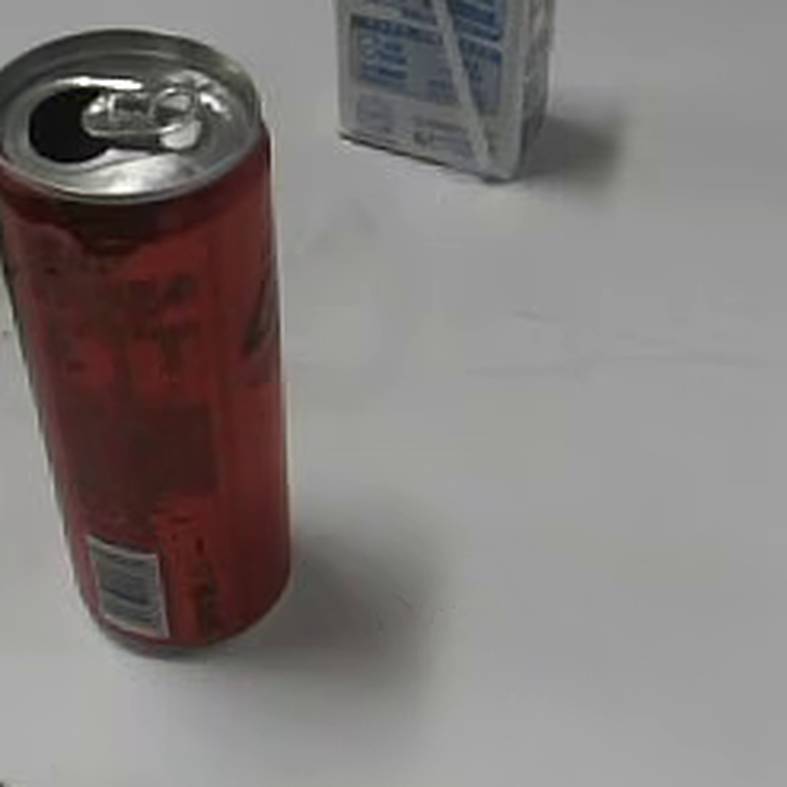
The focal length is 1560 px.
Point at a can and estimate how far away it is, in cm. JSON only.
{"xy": [125, 144], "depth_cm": 28.9}
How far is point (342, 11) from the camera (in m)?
0.484
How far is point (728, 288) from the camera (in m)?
0.480
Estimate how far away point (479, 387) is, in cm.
44.8
